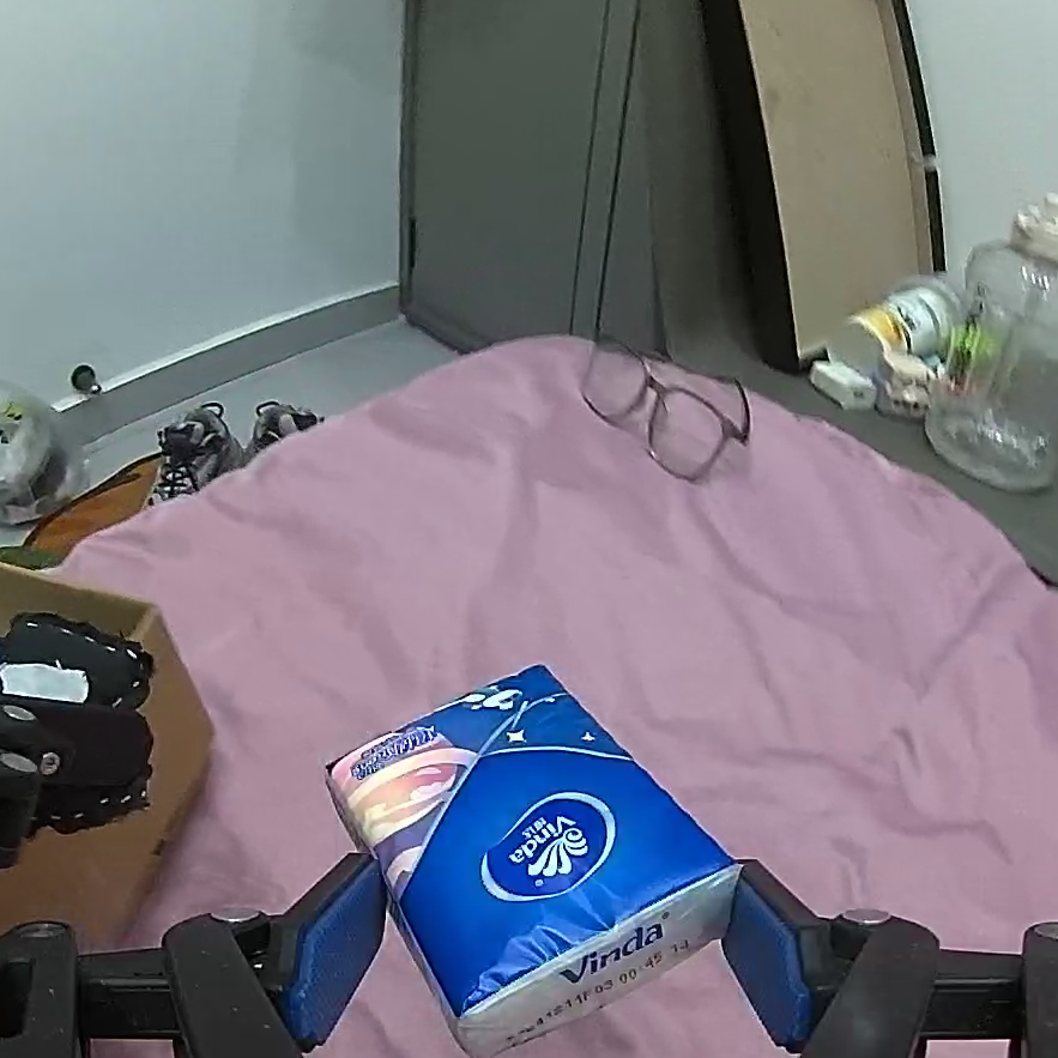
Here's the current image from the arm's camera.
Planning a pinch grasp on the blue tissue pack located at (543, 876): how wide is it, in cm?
4.5 centimetres
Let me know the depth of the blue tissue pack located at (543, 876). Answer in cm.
12.8 centimetres
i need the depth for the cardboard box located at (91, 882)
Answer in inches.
11.0 inches
